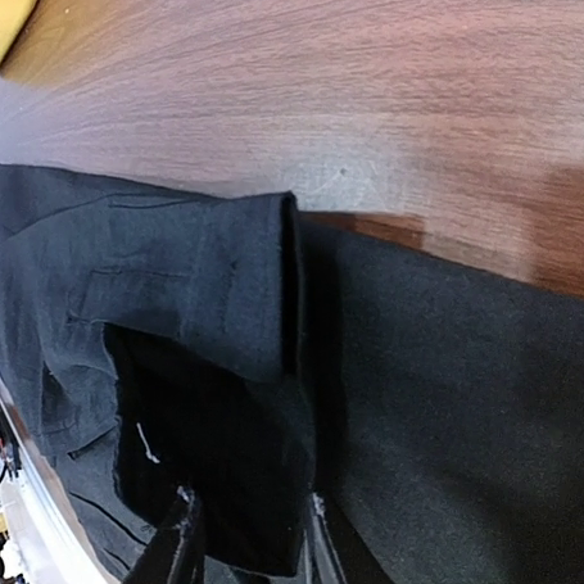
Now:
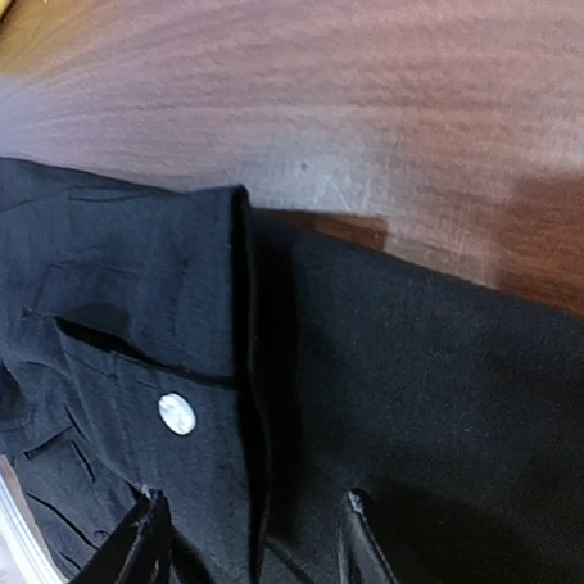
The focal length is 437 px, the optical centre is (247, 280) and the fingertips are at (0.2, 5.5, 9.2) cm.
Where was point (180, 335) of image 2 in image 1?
[229, 333]
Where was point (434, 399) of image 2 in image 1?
[472, 385]
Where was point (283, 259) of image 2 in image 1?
[327, 259]
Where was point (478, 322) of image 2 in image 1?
[511, 313]
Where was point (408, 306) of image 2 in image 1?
[447, 299]
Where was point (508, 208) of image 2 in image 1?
[535, 206]
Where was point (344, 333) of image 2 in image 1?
[387, 326]
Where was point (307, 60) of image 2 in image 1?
[341, 70]
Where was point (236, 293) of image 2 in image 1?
[286, 292]
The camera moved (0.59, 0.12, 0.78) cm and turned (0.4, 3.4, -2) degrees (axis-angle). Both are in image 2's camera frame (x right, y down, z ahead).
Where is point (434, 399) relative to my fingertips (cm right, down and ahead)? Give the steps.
In image 1: (472, 385)
Lens distortion: too large to triangulate
Estimated depth ≈ 8.3 cm
Right of the camera ≈ 3.9 cm
Down from the camera ≈ 2.5 cm
From the fingertips = (right, down, depth) − fingertips = (3.9, 2.5, 8.3) − (0.2, 5.5, 9.2) = (3.7, -3.0, -0.9) cm
Between the fingers? no
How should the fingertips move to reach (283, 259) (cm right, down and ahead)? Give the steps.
In image 1: (327, 259)
Lens distortion: too large to triangulate
Estimated depth ≈ 11.1 cm
Right of the camera = (x − centre x) × depth ÷ focal length = (283 − 247) × 11.1 ÷ 437 = 0.9 cm
Down from the camera = (y − centre y) × depth ÷ focal length = (259 − 280) × 11.1 ÷ 437 = -0.5 cm
From the fingertips = (right, down, depth) − fingertips = (0.9, -0.5, 11.1) − (0.2, 5.5, 9.2) = (0.7, -6.0, 1.9) cm
Between the fingers? no
